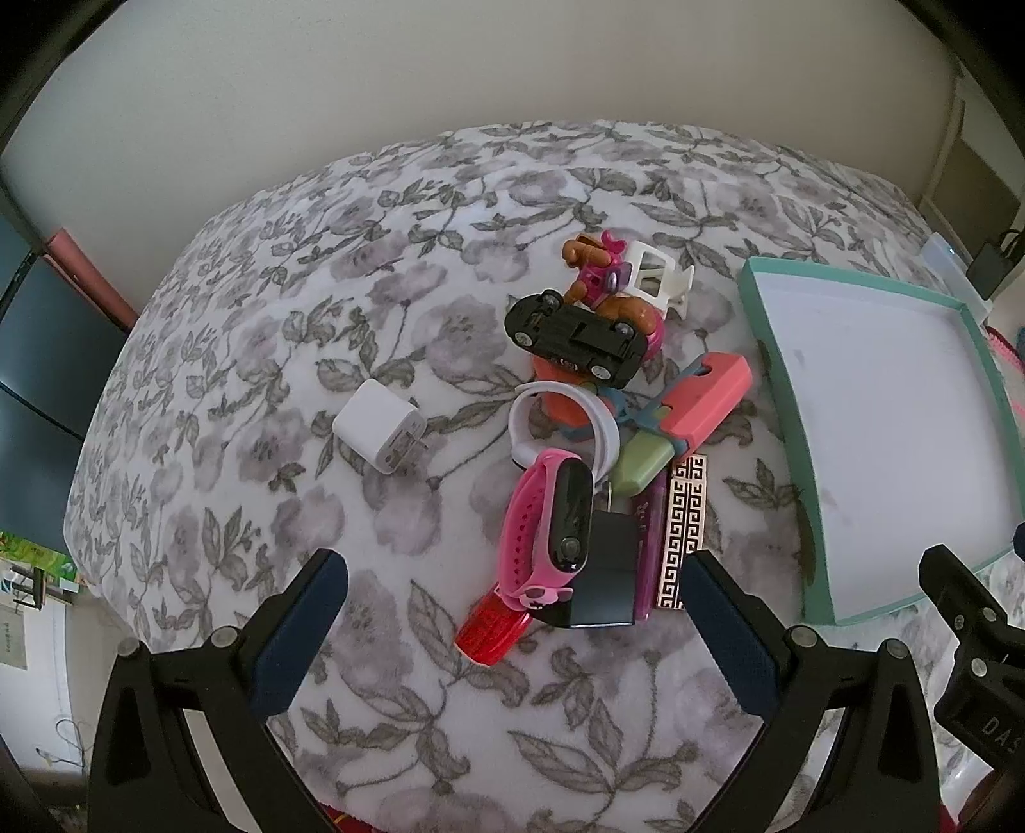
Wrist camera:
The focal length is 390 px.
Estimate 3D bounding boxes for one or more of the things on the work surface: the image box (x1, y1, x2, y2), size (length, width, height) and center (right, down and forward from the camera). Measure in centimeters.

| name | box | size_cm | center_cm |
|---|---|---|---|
| red plastic cap | [659, 352, 753, 451] | [6.7, 3.3, 3.3] | [9.9, -0.7, 19.5] |
| white charger adapter | [332, 379, 426, 474] | [4.5, 4.0, 2.5] | [-7.8, 0.7, 22.8] |

